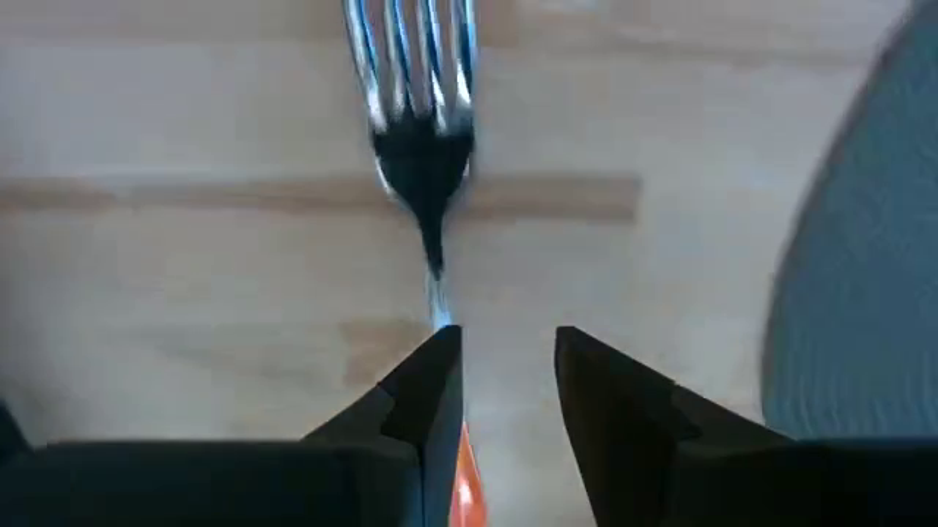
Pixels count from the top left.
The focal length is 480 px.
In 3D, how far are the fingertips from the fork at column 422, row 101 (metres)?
0.061
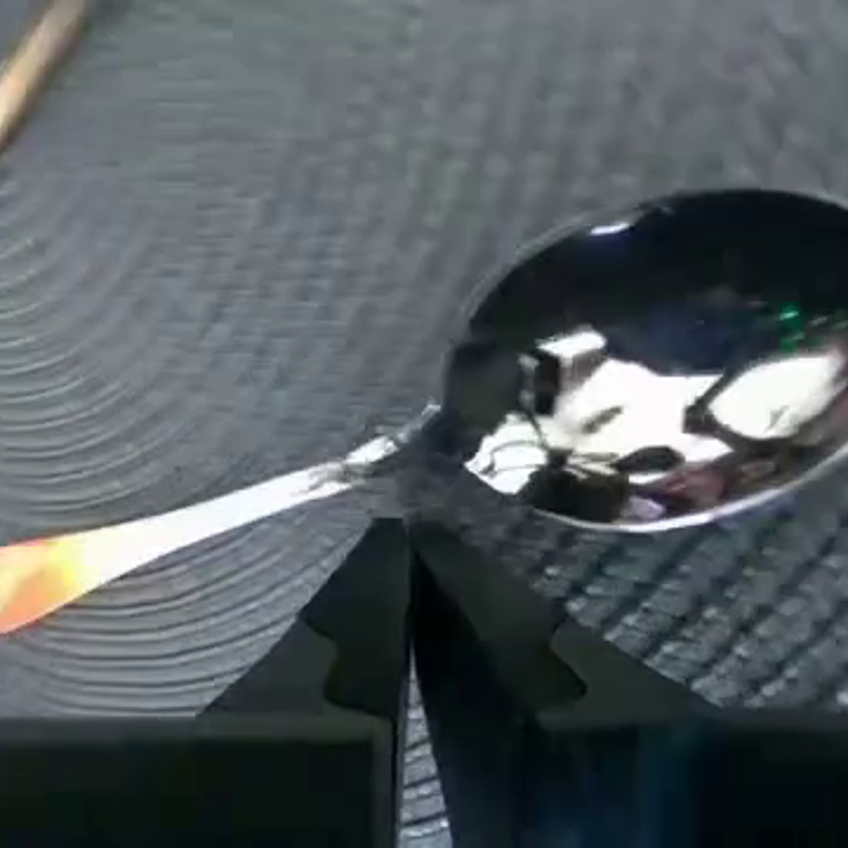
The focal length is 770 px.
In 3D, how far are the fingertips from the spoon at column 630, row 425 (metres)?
0.036
